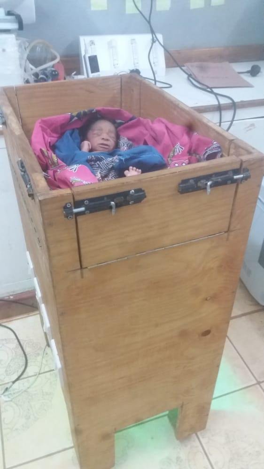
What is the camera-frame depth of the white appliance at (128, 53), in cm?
140.5
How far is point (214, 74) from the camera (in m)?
1.500
